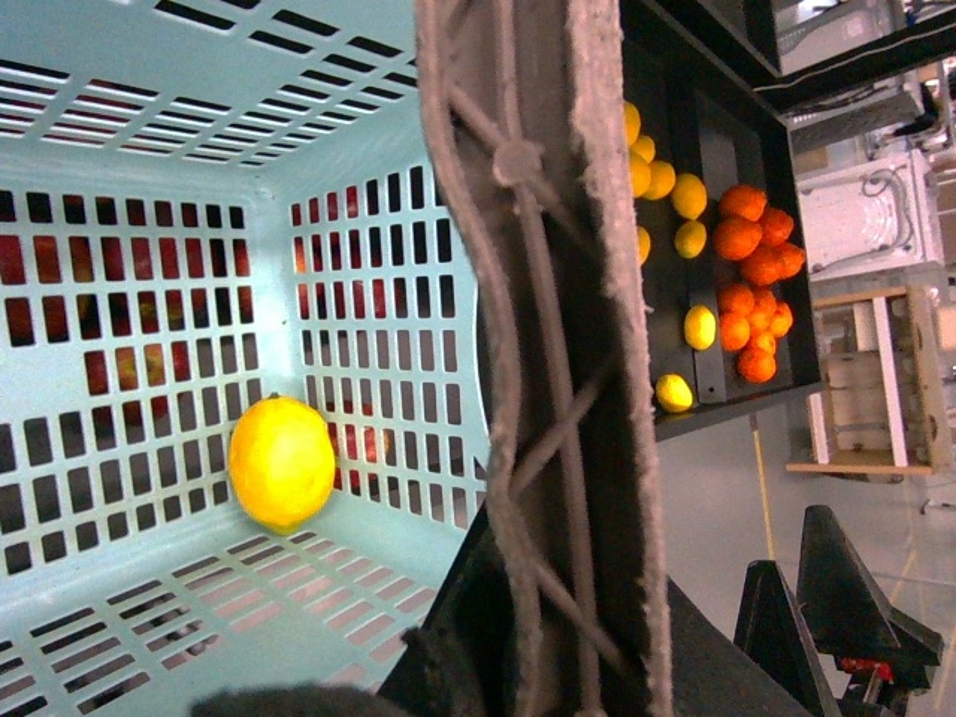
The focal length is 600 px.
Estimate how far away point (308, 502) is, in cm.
28.2
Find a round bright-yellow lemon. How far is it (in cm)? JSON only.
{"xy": [281, 460], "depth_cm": 27.0}
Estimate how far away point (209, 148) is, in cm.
27.3
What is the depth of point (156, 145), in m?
0.26
